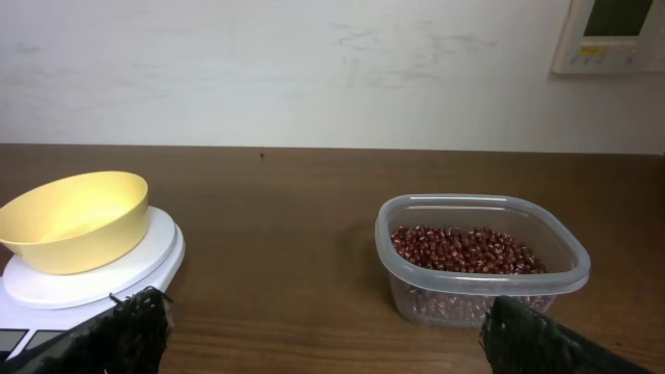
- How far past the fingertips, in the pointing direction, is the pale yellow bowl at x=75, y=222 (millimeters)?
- About 225 millimeters along the axis.
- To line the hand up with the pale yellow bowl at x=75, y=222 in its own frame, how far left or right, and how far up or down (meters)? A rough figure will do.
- Shift 0.26 meters to the left and 0.11 meters down.
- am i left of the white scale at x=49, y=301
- Nope
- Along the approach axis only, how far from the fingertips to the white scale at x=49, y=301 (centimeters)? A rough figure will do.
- Roughly 13 centimeters.
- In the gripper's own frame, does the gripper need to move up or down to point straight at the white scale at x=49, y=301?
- In the end effector's frame, pointing straight at the white scale at x=49, y=301 requires the gripper to move down.
